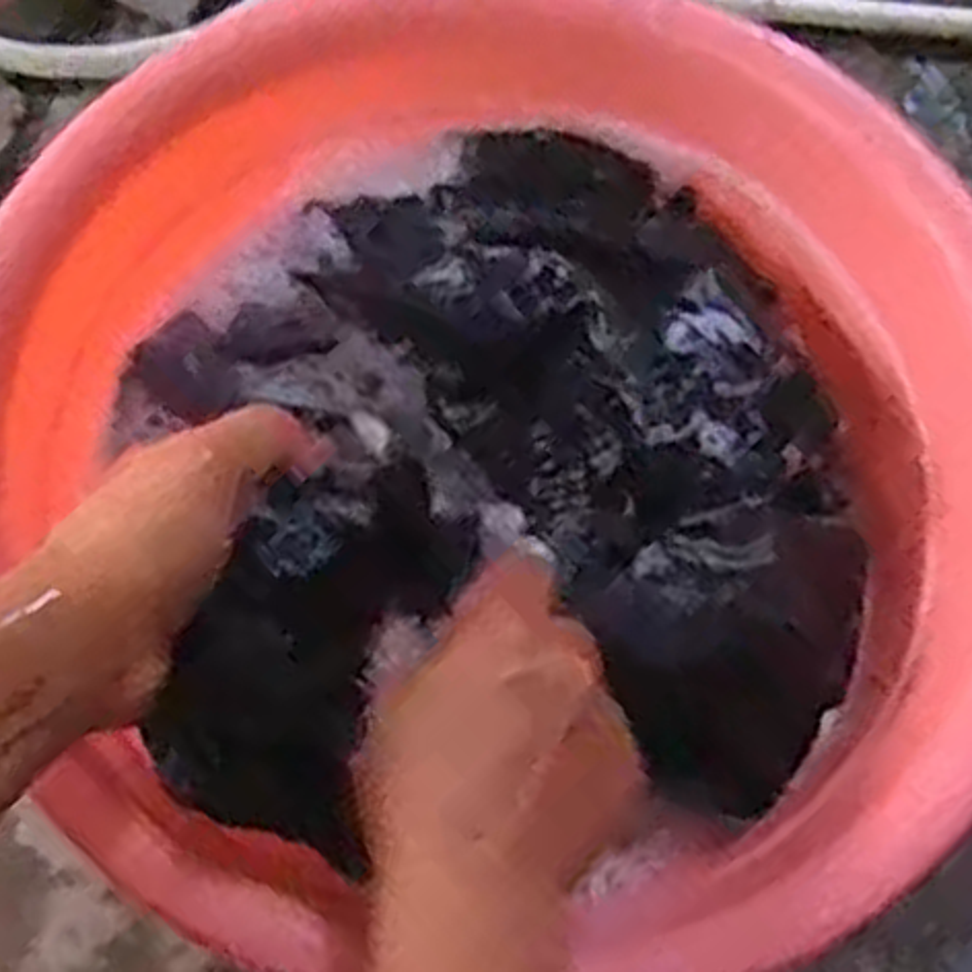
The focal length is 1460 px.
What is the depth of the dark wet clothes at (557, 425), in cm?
65.6
